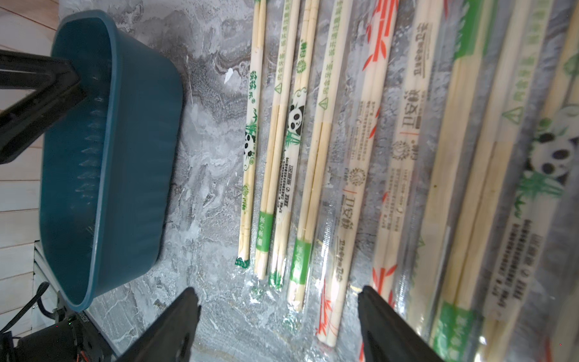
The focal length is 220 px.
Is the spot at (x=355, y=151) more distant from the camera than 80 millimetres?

yes

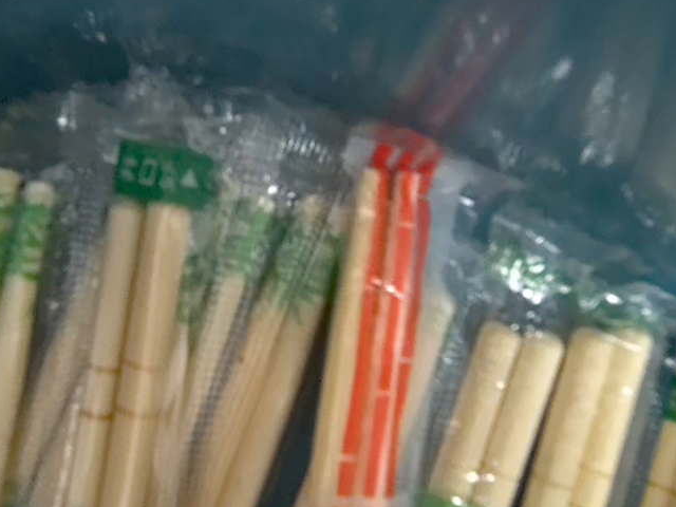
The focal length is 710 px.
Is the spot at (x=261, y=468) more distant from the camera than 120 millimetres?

no

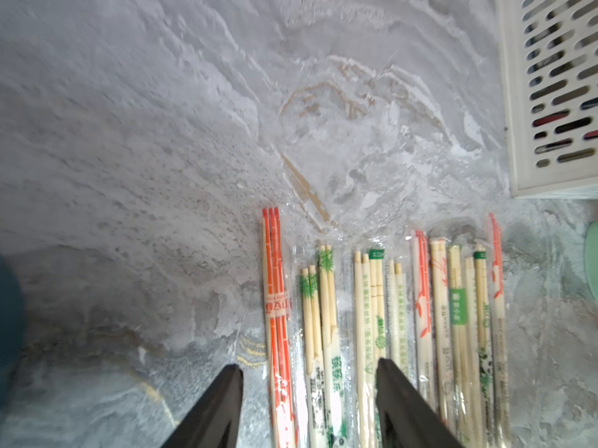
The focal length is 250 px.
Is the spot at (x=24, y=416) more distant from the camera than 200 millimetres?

no

